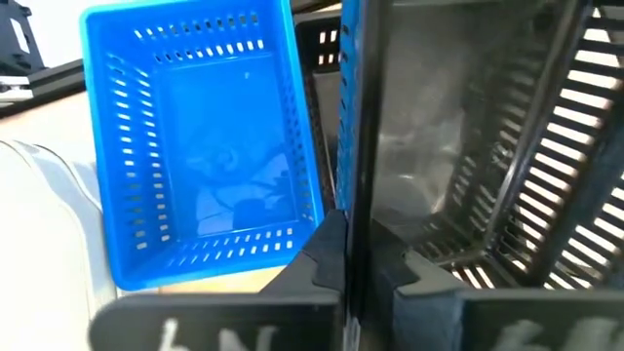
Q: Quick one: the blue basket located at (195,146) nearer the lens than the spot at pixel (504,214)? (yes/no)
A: No
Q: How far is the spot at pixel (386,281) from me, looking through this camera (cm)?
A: 6.2
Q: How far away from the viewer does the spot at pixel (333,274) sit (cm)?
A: 6.5
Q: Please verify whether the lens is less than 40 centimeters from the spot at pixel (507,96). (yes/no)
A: Yes
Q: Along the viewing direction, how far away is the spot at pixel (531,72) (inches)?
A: 7.3
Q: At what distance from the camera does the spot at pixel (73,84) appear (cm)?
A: 27.1
